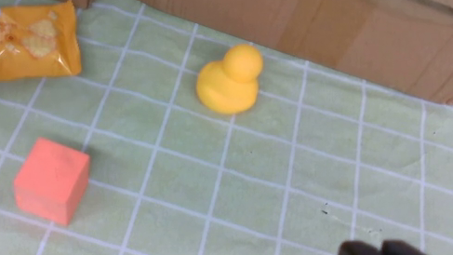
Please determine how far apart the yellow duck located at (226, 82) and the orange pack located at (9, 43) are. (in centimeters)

~15.8 cm

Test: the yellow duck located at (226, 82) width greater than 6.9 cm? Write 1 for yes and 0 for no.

0

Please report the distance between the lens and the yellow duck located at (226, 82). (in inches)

The yellow duck located at (226, 82) sits about 16.2 in away.

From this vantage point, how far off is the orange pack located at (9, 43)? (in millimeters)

401 mm or so.

